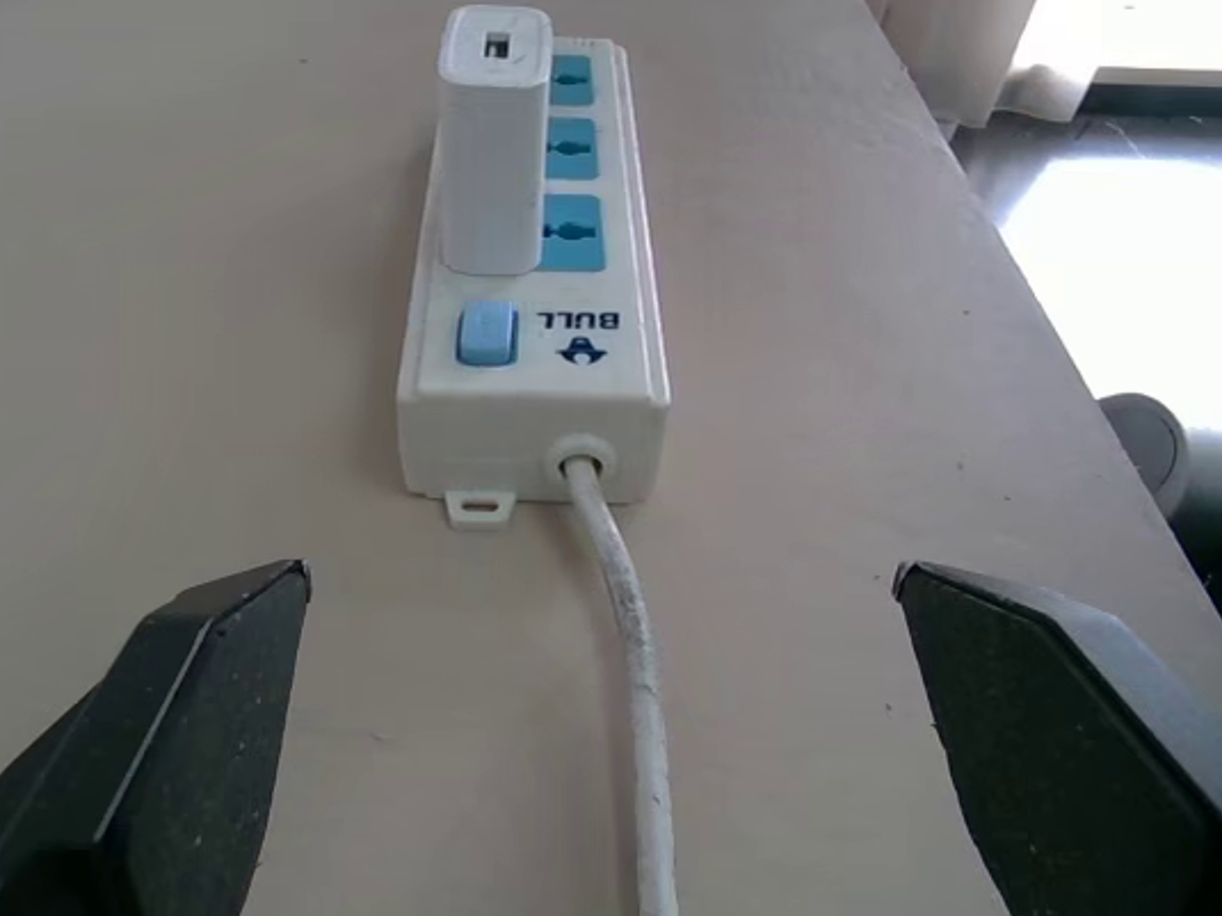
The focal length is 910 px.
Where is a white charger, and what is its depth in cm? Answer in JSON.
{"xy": [487, 135], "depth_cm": 18.3}
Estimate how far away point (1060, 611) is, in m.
0.079
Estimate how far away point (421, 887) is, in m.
0.158
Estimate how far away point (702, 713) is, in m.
0.183
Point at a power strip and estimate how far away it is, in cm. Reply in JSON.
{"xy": [581, 407], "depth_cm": 18.7}
